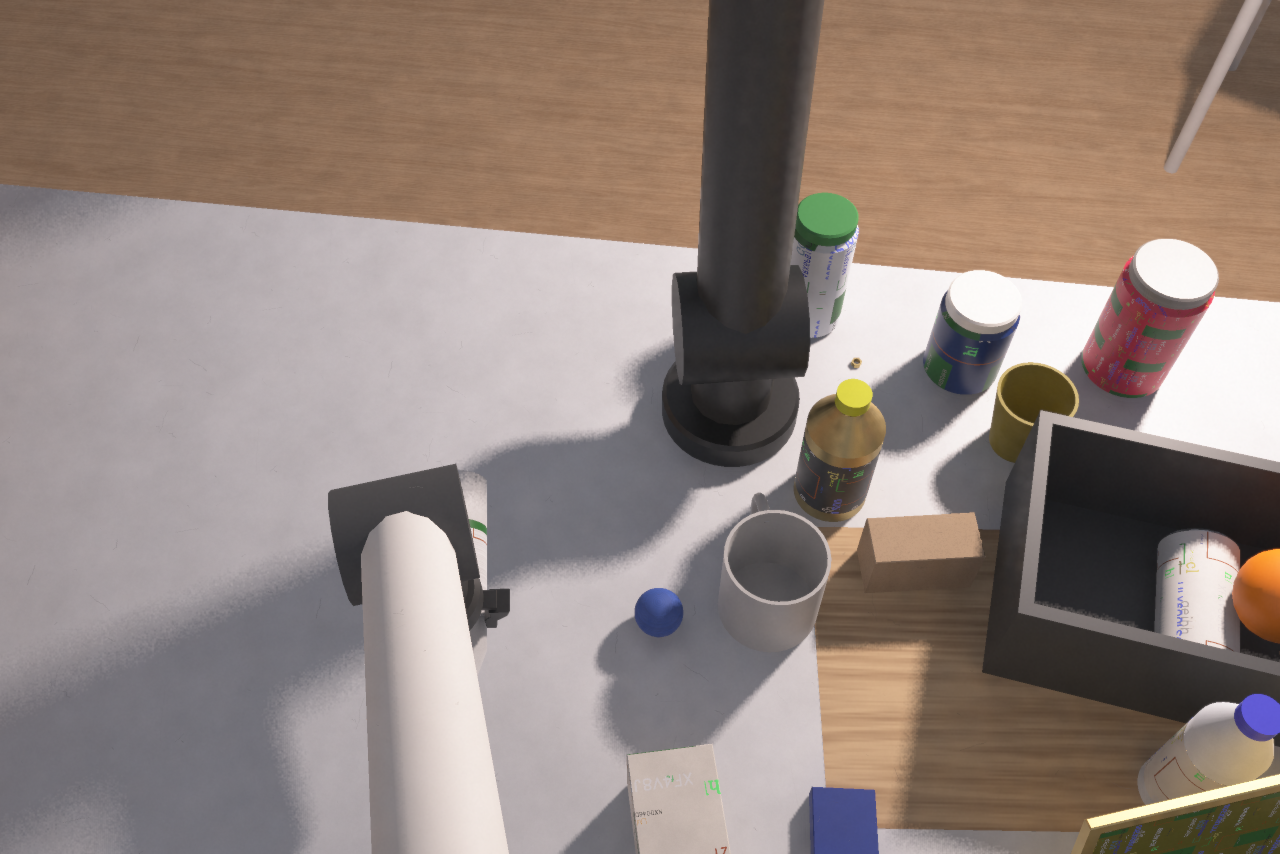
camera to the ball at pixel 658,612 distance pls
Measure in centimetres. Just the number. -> 102.8
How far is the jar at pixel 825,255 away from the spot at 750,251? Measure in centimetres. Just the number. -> 20.1
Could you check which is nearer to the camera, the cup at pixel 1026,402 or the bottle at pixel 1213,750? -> bottle
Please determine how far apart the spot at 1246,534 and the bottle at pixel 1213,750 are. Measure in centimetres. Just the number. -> 29.5
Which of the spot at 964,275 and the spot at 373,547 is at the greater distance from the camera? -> spot at 964,275
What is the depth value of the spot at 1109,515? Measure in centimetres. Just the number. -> 112.4
